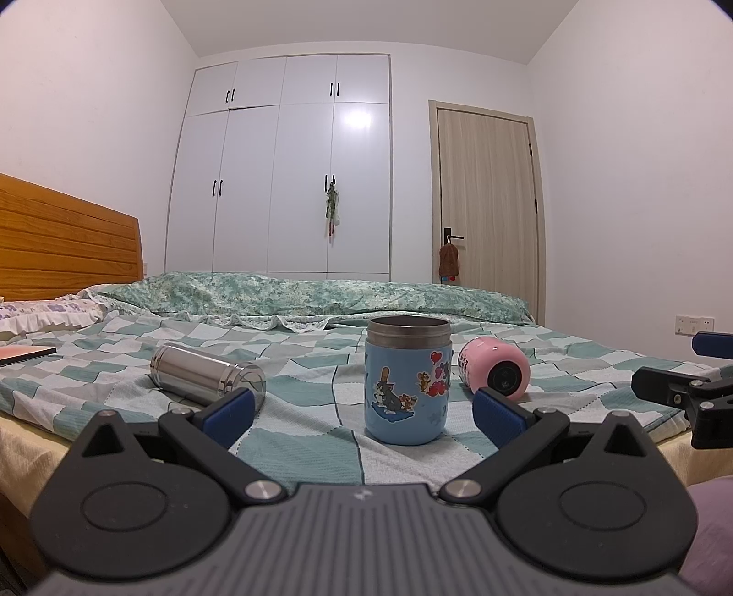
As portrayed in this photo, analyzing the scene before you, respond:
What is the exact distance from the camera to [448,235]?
2382mm

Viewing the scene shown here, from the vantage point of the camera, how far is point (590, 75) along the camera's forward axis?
4.981ft

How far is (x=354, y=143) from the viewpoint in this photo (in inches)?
92.01

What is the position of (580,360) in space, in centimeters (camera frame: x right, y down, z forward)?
(42.9, 11.0, 57.8)

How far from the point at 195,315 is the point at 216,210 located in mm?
1569

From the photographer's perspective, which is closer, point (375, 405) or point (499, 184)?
point (375, 405)

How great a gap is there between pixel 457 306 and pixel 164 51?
2.741 meters

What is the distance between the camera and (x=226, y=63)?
2275 millimetres

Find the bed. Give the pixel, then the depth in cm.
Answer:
[312, 440], 28.7 cm

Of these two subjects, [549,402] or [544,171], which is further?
[544,171]

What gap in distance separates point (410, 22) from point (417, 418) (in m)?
2.974

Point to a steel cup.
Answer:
[206,378]

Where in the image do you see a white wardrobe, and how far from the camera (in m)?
(293,174), 2.335 m

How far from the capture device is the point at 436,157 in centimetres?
235.7

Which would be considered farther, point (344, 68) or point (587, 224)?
point (344, 68)

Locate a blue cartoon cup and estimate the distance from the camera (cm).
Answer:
(407, 381), 28.7 cm

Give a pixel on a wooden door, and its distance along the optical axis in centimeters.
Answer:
[488,202], 238.1 centimeters

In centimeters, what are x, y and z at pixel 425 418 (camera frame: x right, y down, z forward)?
(5.4, 10.0, 29.0)

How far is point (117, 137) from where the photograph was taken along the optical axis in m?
1.519

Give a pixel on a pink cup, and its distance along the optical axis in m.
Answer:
(497, 372), 0.390 m

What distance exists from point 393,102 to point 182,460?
110.04 inches

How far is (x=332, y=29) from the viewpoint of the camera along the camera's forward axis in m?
2.142

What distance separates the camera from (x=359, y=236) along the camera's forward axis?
7.760 ft
